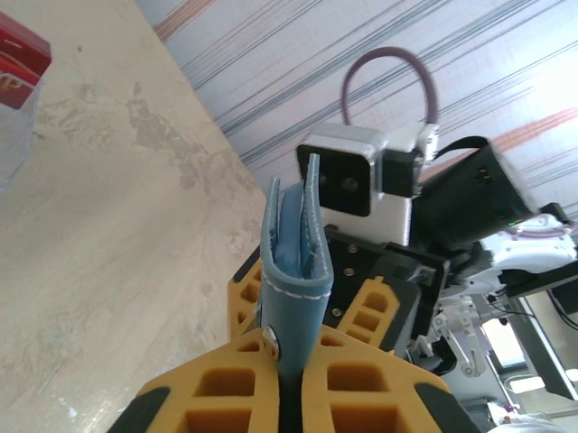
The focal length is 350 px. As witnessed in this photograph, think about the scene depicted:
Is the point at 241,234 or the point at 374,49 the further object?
the point at 374,49

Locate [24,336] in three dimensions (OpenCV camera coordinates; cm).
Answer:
(-19.7, 9.2, 26.3)

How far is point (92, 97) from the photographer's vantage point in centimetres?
42.4

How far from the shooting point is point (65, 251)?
12.48 inches

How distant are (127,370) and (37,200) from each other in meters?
0.175

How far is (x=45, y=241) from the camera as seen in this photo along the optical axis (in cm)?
30.5

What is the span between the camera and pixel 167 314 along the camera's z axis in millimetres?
391

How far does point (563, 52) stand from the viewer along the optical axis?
1.947 ft

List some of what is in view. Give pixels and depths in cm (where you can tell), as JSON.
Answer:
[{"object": "red cards", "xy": [18, 55], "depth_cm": 27.3}, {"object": "card holder", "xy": [293, 261], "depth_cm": 7.9}, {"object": "clear plastic case", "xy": [13, 117]}]

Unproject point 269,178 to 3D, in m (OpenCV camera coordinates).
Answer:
(-0.036, -0.081, 0.798)

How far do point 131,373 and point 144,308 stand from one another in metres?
0.065

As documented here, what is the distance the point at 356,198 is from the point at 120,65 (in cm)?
46.4

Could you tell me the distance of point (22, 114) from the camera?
312mm

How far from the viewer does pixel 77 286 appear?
0.314 meters

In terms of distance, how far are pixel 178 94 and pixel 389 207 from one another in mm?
523

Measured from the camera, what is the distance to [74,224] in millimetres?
336

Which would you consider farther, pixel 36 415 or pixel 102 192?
pixel 102 192

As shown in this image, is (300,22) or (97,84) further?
(300,22)
